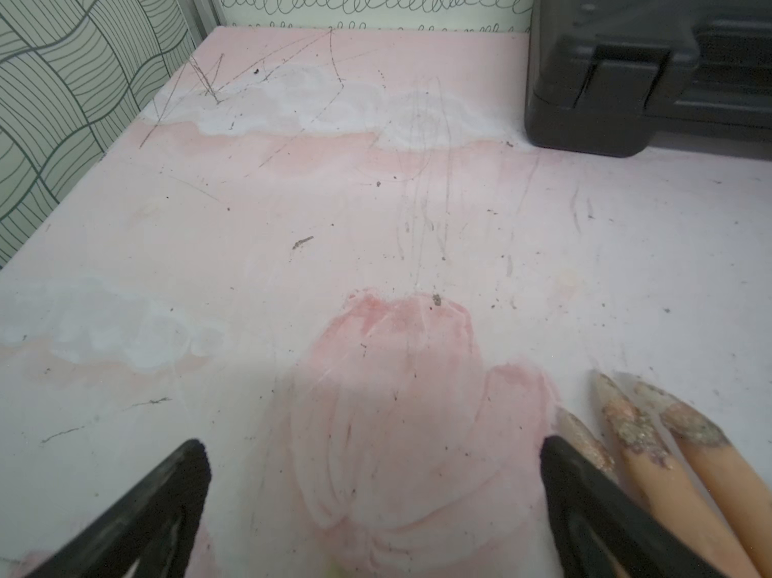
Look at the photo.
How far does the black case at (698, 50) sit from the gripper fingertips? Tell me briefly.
roughly 9 inches
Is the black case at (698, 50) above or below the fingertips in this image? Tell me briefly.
The black case at (698, 50) appears above the fingertips in the image.
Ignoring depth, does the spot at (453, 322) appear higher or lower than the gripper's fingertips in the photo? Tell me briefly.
The spot at (453, 322) is higher in the photo.
